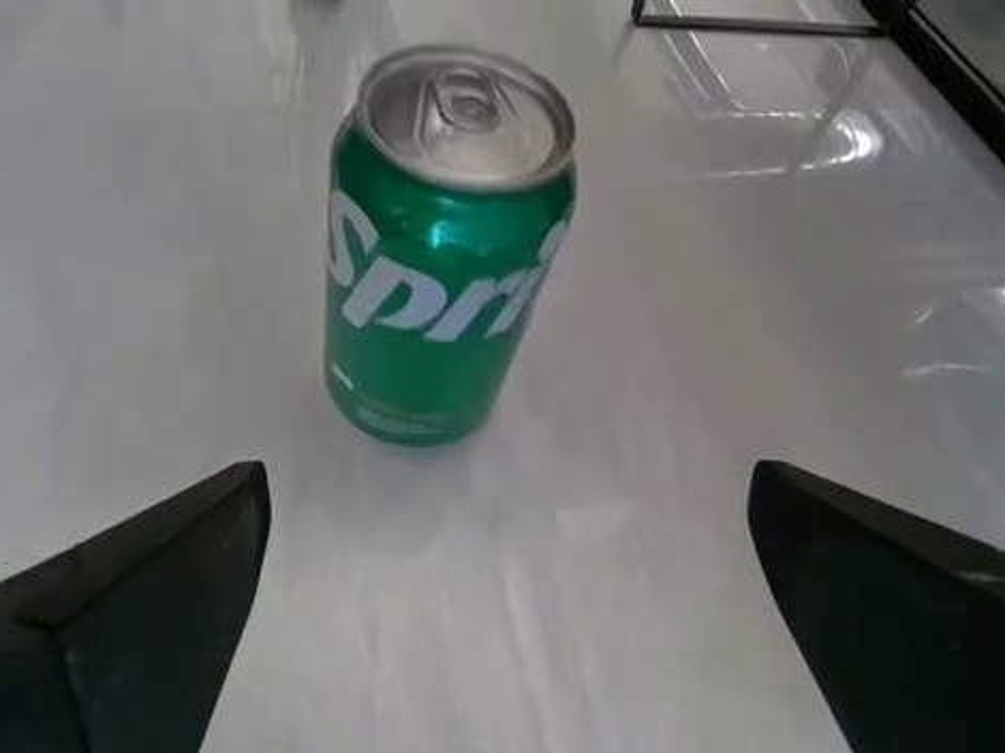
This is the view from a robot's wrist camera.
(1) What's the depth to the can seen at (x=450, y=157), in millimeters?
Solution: 165
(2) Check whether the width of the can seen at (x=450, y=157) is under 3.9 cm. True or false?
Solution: false
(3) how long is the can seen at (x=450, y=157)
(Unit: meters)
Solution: 0.125
